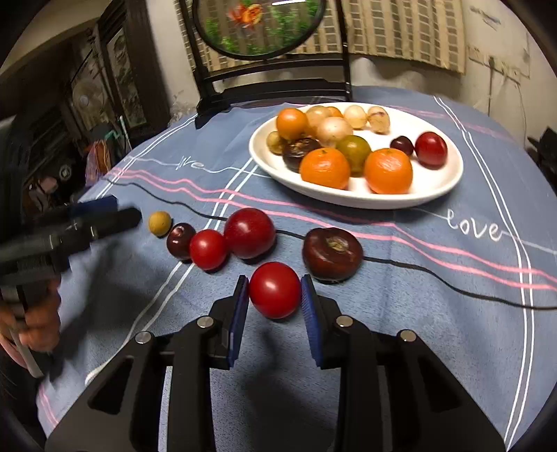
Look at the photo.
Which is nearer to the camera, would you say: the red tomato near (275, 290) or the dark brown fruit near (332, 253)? The closer one is the red tomato.
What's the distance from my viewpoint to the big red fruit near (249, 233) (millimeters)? Its depth is about 146 millimeters.
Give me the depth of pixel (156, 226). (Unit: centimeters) 19.5 centimeters.
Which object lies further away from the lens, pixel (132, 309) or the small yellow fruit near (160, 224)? The farther one is the small yellow fruit near (160, 224).
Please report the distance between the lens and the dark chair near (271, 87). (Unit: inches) About 15.8 inches from the camera.
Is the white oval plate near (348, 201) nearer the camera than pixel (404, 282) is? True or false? False
